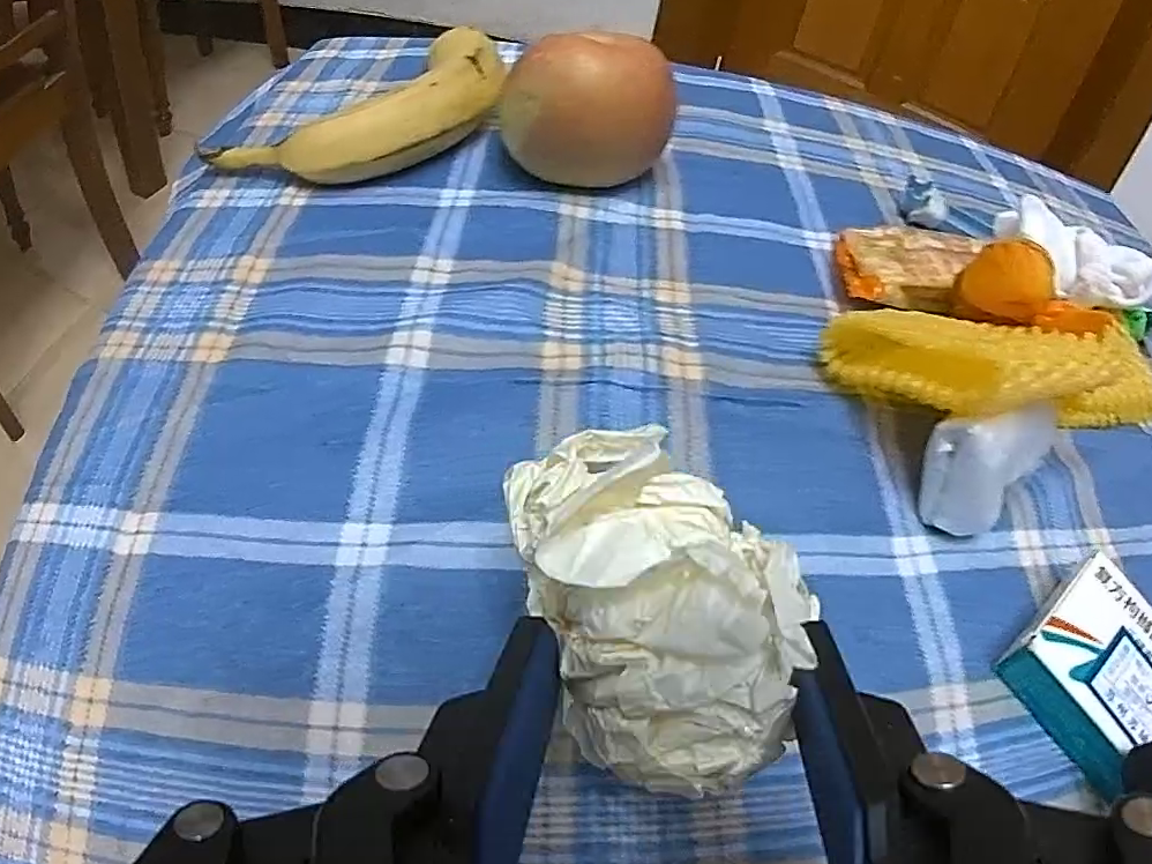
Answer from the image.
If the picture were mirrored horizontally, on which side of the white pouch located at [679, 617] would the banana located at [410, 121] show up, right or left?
right

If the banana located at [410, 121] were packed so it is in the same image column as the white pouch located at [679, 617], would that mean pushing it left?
no

